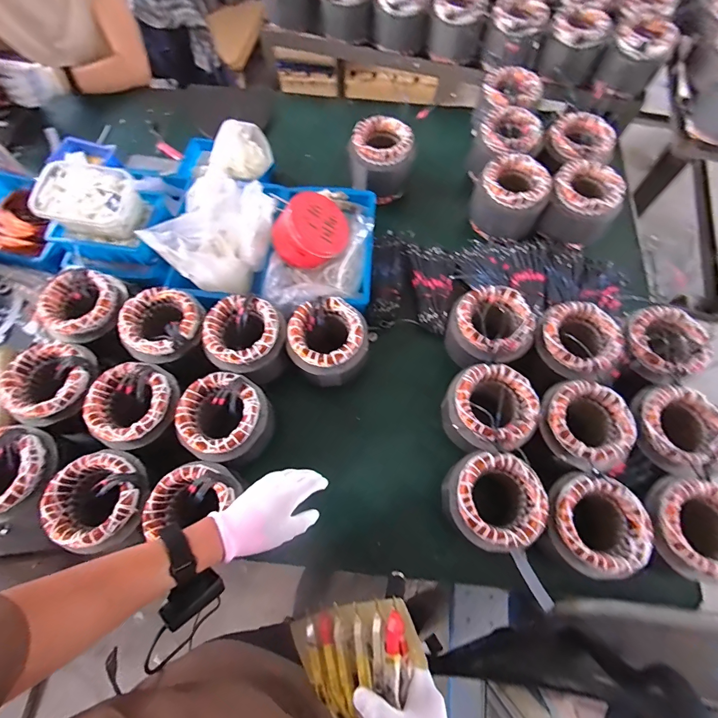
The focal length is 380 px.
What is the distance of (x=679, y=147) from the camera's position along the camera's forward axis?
1.007 meters

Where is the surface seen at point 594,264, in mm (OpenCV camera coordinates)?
(525, -210, 849)

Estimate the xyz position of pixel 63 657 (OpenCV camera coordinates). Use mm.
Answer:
(-283, 286, 365)

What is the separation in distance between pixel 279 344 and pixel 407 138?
55.9cm

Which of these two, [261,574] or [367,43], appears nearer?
[367,43]

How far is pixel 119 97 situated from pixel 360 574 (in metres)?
1.503

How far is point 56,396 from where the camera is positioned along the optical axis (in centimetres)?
63.8

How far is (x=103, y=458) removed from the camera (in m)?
0.603

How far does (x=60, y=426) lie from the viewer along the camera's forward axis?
0.721 m

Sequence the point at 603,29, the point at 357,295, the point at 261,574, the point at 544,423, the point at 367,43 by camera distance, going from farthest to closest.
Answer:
the point at 261,574
the point at 367,43
the point at 603,29
the point at 357,295
the point at 544,423

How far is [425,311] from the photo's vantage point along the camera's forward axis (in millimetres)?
807

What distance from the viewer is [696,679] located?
2.258ft

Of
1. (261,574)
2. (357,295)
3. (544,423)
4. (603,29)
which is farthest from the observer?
(261,574)

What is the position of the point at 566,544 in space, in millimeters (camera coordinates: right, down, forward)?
(311, 277, 571)

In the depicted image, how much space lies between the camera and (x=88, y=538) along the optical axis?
55.9 centimetres

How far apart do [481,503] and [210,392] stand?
20.84 inches

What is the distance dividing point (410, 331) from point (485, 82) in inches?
27.21

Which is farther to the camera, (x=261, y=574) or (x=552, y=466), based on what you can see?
(x=261, y=574)

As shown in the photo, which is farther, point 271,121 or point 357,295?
point 271,121

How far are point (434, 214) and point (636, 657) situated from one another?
39.01 inches

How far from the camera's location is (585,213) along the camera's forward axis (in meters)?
0.804

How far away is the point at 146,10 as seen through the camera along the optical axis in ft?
4.354

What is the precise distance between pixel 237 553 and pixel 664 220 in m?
2.232
